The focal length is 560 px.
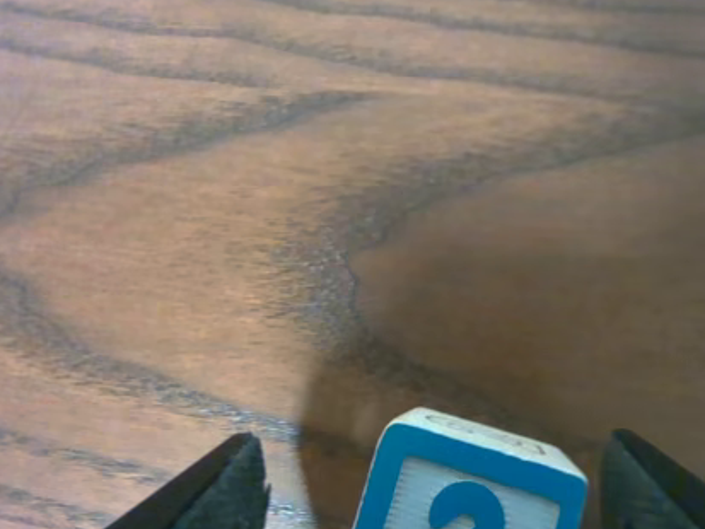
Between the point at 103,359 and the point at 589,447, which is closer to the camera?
the point at 589,447

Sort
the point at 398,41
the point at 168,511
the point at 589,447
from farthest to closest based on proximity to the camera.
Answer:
the point at 398,41
the point at 589,447
the point at 168,511

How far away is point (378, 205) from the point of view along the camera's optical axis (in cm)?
11.8

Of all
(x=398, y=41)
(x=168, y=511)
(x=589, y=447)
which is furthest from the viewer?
(x=398, y=41)

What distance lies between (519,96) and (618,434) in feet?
0.233

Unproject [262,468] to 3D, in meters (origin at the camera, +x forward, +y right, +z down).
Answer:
(0.097, -0.015, 0.035)

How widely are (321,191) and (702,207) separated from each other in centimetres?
7.8

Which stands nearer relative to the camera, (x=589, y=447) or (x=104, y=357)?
(x=589, y=447)

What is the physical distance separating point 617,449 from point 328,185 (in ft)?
0.250

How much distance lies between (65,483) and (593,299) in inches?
4.50

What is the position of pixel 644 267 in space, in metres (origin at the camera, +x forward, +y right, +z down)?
(0.103, 0.058, 0.000)

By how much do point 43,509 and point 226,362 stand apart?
4.8cm

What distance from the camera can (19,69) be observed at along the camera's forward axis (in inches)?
5.72

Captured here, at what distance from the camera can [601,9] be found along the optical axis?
115 millimetres

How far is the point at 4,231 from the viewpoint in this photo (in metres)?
0.137

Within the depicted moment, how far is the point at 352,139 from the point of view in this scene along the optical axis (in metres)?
0.122

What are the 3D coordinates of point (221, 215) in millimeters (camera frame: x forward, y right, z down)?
(126, -28, -11)

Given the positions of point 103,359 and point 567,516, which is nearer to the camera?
point 567,516

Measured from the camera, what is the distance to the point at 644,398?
0.098 meters

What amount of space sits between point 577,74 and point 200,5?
0.089 meters

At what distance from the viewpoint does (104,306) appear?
12.8cm

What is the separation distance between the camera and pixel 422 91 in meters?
0.120

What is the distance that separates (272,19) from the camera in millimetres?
132
